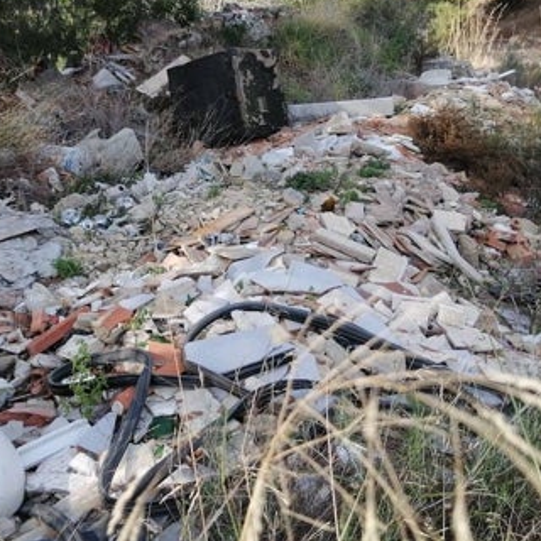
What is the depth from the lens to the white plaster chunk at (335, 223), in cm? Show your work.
Opposite edges: (319, 215), (356, 229)
Real size across the view: about 21.3 cm
Apparent size = sqrt((356 - 319)^2 + (229 - 215)^2) = 40 px
Focal length: about 850 px
Distance from the camera = focal length * real size / apparent size = 850 * 21.3 / 40 = 452.6 cm
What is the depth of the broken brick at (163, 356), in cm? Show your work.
Opposite edges: (149, 356), (183, 356)
Real size across the view: about 12.4 cm
Apparent size = 183 - 149 = 34 px
Distance from the camera = focal length * real size / apparent size = 850 * 12.4 / 34 = 310.0 cm
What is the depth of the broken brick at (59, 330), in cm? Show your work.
Opposite edges: (26, 351), (85, 310)
Real size across the view: about 29.0 cm
Apparent size = sqrt((85 - 26)^2 + (351 - 310)^2) = 72 px
Distance from the camera = focal length * real size / apparent size = 850 * 29.0 / 72 = 342.4 cm
